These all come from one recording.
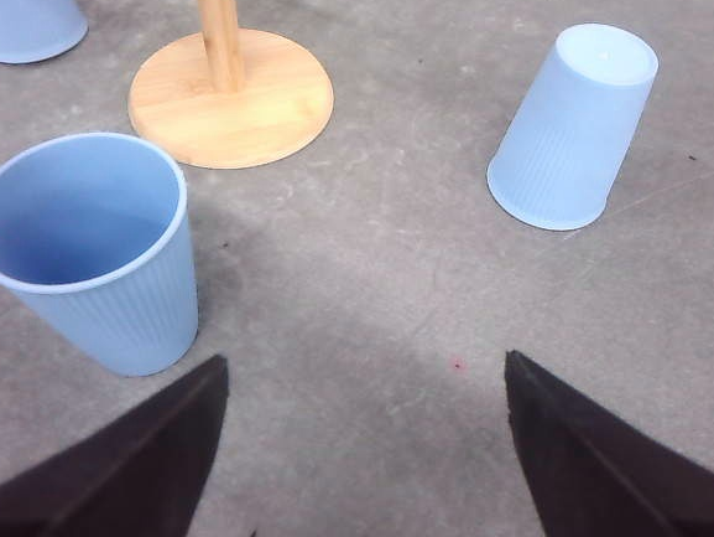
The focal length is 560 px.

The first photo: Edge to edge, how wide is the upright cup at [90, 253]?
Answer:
about 0.107 m
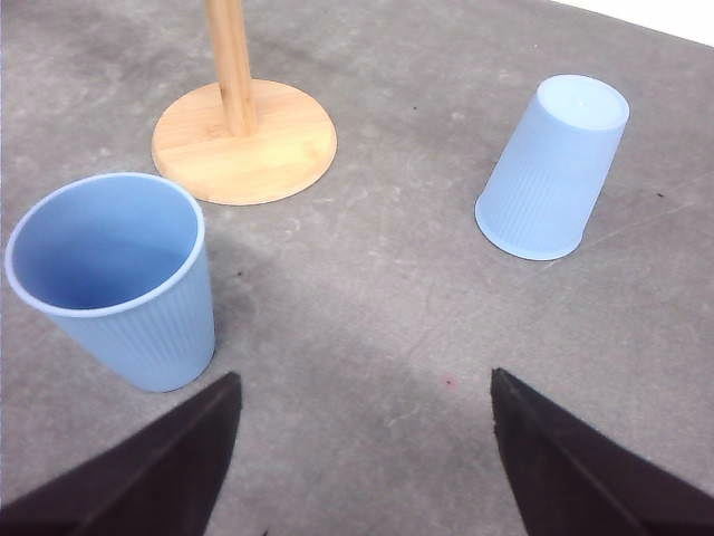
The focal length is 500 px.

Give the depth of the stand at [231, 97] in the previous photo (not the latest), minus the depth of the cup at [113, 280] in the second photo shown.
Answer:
0.126 m
